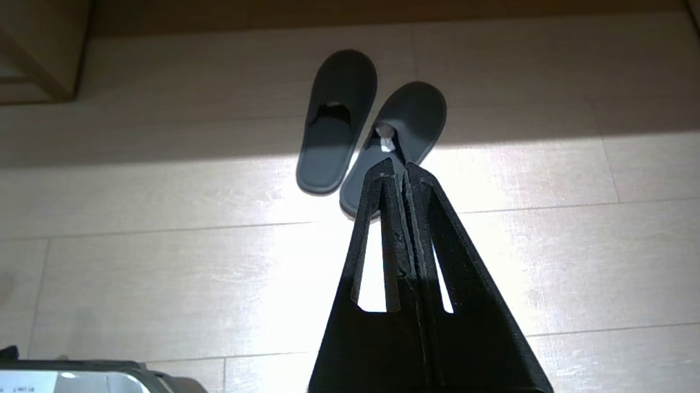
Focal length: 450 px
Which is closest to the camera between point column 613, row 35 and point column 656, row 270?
That would be point column 656, row 270.
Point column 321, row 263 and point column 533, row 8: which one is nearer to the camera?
point column 321, row 263
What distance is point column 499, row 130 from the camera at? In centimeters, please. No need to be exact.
Point column 499, row 130 sits about 76 cm away.
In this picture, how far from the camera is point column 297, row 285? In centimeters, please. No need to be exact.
Maybe 68 cm.
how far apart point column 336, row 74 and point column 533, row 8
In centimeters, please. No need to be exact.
The distance is about 42 cm.
